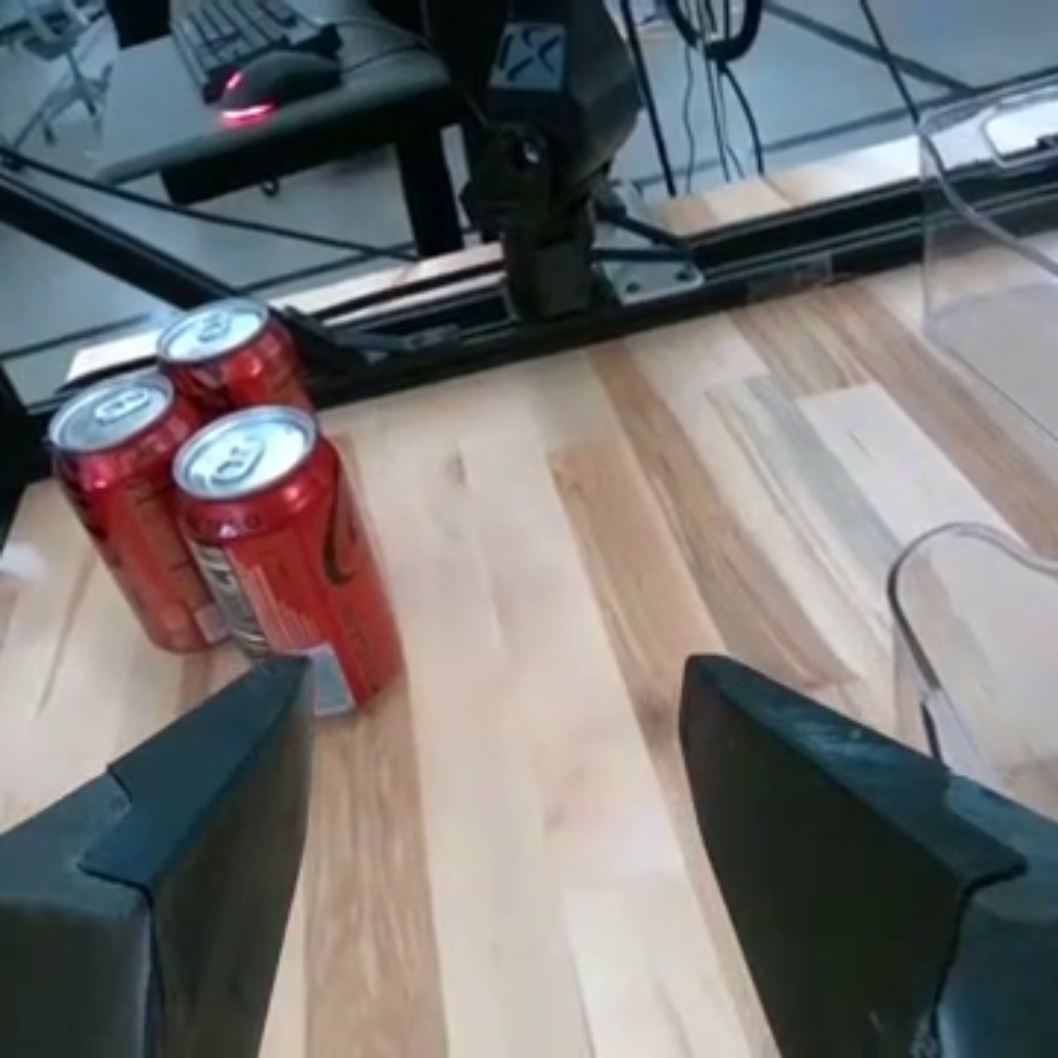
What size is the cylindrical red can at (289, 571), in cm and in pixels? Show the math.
Actual size: about 12.7 cm
Opposite edges: (233, 416), (340, 712)
Size in the image = sqrt((340 - 233)^2 + (712 - 416)^2) = 315 px
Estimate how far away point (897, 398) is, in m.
0.485
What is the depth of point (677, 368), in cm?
54.9
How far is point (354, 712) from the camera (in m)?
0.405
